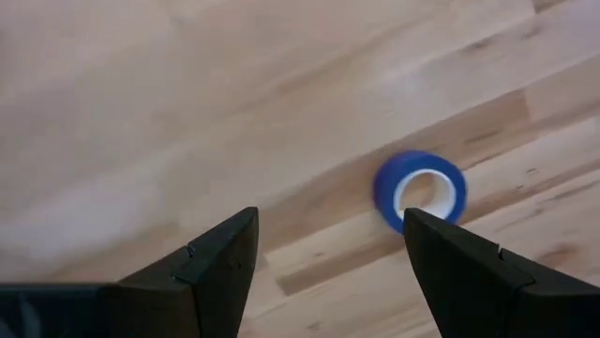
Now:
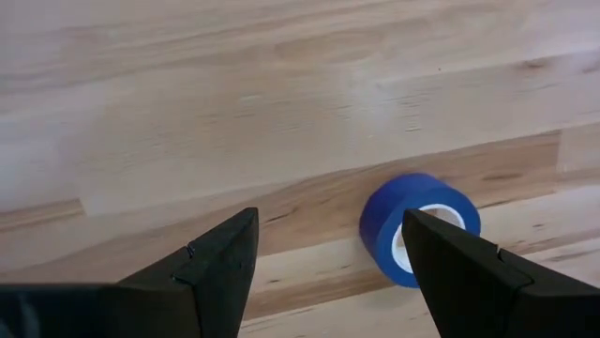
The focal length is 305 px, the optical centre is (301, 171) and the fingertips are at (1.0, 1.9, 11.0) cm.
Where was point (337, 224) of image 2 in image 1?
[355, 202]
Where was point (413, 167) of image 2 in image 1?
[403, 146]
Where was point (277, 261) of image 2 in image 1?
[317, 239]
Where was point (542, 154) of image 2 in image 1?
[513, 109]
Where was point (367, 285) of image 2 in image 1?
[392, 247]
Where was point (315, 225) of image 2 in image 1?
[338, 206]
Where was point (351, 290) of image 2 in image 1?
[380, 253]
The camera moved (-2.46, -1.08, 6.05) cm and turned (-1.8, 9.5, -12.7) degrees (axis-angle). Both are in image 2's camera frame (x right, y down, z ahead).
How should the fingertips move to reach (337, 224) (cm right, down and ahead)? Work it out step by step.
In image 1: (355, 202)
Lens distortion: small
Without the rotation = (355, 202) rotated by (1.8, -9.5, 12.7) degrees = (297, 197)
Disparity in x = 297 - 337 = -40 px
Pixels from centre = 297 - 301 = -4 px
Depth = (focal length · move right - pixels from centre · move ahead) / disparity = (305 · (-2.46) - (-4) · 6.05) / (-40) = (-750.3 - (-24.2)) / (-40) = -726.1 / (-40) = 18.2 cm
Right of the camera = (x - centre x) · depth / focal length = (337 - 301) · 18.2 / 305 = 2.1 cm
Down from the camera = (y - centre y) · depth / focal length = (224 - 171) · 18.2 / 305 = 3.2 cm
Offset = (right, down, depth) - fingertips = (2.1, 3.2, 18.2) - (1.0, 1.9, 11.0) = (1.1, 1.3, 7.2) cm
Between the fingers? no
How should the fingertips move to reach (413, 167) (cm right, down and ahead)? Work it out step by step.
In image 1: (403, 146)
Lens distortion: small
Without the rotation = (403, 146) rotated by (1.8, -9.5, 12.7) degrees = (354, 154)
Disparity in x = 354 - 413 = -59 px
Pixels from centre = 354 - 301 = 53 px
Depth = (focal length · move right - pixels from centre · move ahead) / disparity = (305 · (-2.46) - 53 · 6.05) / (-59) = (-750.3 - 320.65) / (-59) = -1070.95 / (-59) = 18.2 cm
Right of the camera = (x - centre x) · depth / focal length = (413 - 301) · 18.2 / 305 = 6.7 cm
Down from the camera = (y - centre y) · depth / focal length = (167 - 171) · 18.2 / 305 = -0.2 cm
Offset = (right, down, depth) - fingertips = (6.7, -0.2, 18.2) - (1.0, 1.9, 11.0) = (5.7, -2.1, 7.2) cm
Between the fingers? no
